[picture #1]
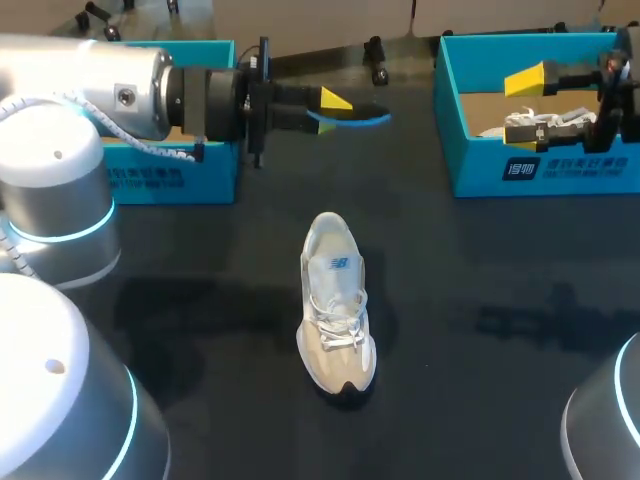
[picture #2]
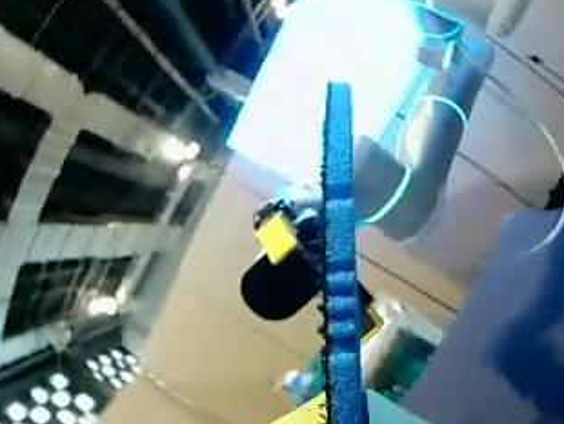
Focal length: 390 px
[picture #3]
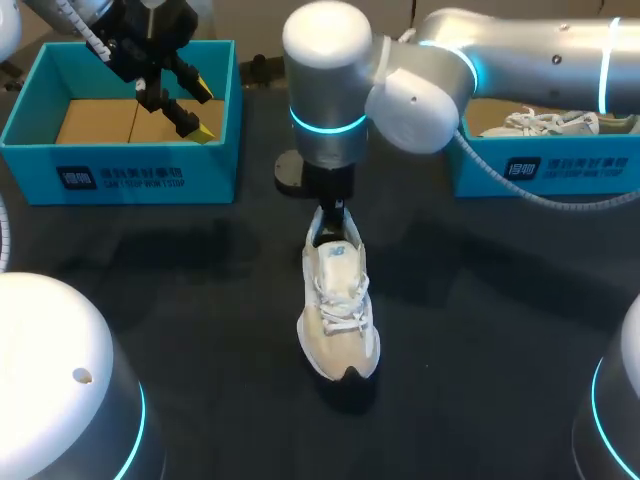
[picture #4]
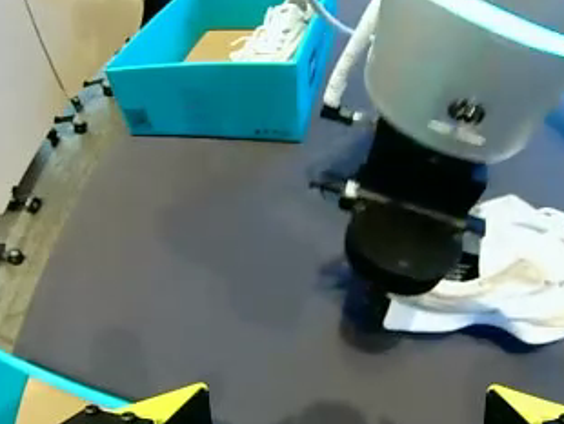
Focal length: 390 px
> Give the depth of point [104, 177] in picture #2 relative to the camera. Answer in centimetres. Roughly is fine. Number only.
552
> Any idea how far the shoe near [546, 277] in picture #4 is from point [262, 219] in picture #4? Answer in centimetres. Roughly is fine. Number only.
34
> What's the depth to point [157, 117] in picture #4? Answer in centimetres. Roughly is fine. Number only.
58
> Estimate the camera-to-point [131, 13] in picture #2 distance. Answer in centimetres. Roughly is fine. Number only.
427
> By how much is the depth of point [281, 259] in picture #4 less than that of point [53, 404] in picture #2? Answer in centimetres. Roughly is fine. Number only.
470
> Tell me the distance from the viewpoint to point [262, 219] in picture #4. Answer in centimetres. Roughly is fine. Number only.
49
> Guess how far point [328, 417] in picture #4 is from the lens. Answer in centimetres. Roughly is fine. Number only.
34
